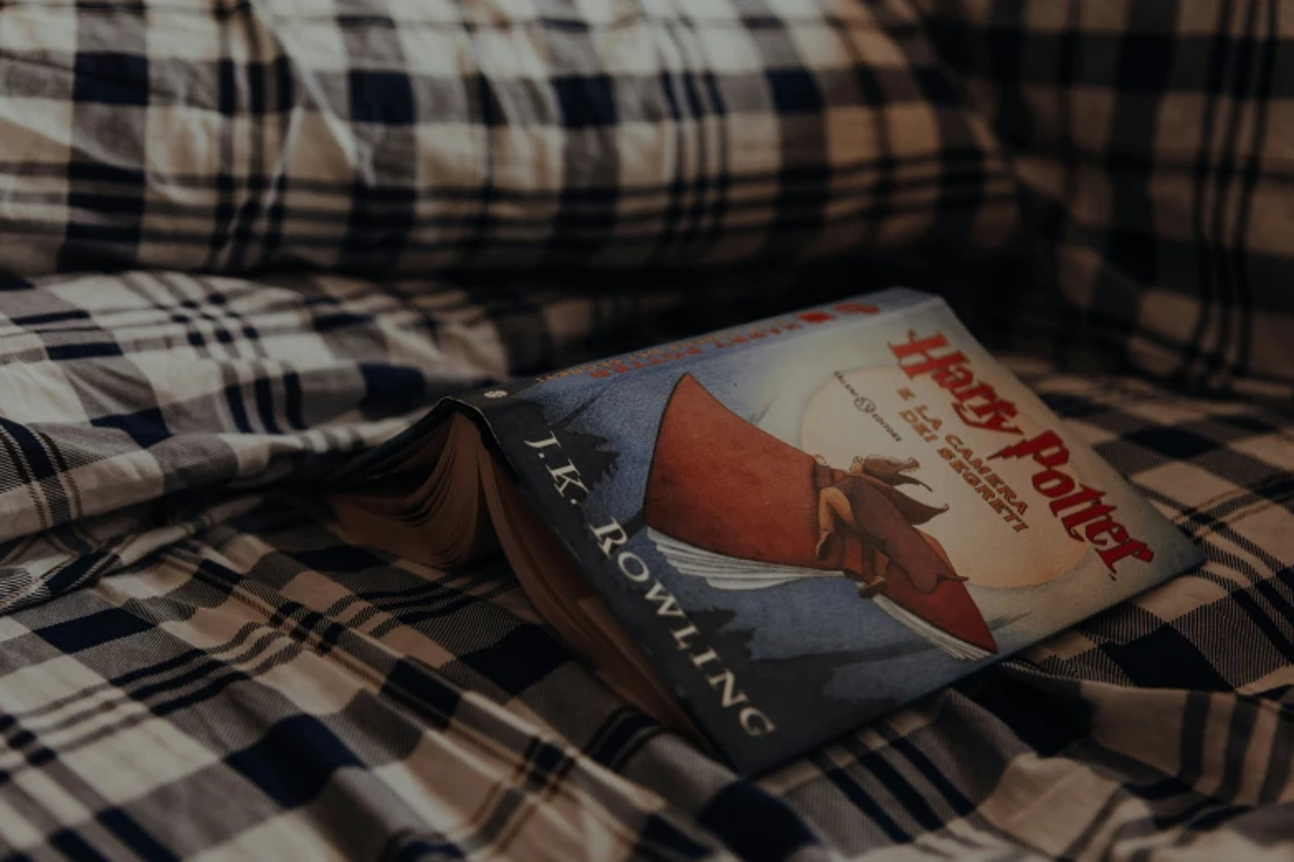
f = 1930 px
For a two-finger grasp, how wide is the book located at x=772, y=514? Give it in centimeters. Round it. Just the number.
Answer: 13
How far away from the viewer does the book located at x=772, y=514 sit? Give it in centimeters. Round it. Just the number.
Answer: 55
